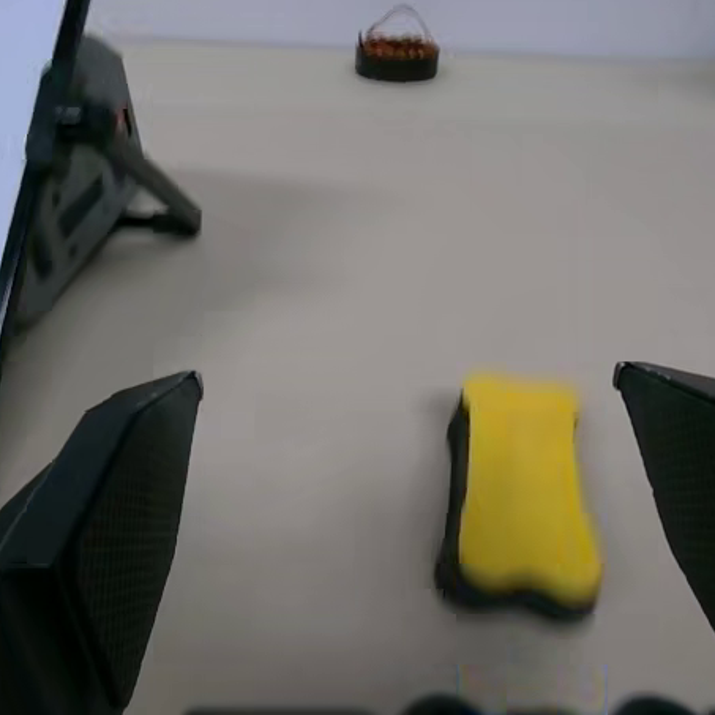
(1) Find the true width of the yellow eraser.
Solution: I'd say 3.8 centimeters.
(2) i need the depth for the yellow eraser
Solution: The camera is 18.2 centimeters from the yellow eraser.
